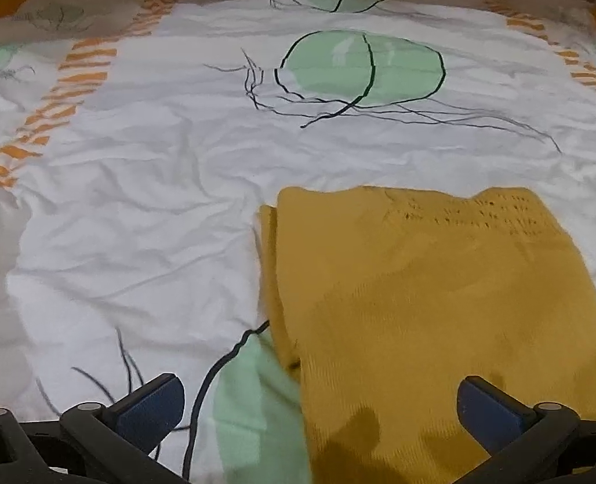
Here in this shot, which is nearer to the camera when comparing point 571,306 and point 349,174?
point 571,306

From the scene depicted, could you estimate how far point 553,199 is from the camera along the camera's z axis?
1.121ft

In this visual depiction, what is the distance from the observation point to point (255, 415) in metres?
0.206

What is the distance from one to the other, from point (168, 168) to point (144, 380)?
0.225m

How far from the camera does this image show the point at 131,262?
29.6cm

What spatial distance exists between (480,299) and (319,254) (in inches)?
3.97

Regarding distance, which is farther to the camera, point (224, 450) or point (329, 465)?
point (224, 450)

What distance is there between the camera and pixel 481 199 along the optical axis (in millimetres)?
293

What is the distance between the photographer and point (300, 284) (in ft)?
0.812

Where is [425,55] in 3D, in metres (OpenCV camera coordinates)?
(0.179, -0.273, 0.568)

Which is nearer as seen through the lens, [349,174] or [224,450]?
[224,450]

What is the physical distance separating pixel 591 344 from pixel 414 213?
0.471 feet

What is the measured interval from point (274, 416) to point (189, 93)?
0.432m

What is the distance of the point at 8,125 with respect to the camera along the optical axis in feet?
1.632

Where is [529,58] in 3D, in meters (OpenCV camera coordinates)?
(0.382, -0.320, 0.607)

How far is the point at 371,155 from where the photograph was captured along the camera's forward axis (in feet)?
1.321

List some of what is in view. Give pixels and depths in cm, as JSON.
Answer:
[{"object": "folded mustard garment", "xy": [436, 300], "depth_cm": 23.1}, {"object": "patterned bed cover", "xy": [123, 195], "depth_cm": 35.5}]

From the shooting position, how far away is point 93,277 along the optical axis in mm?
281
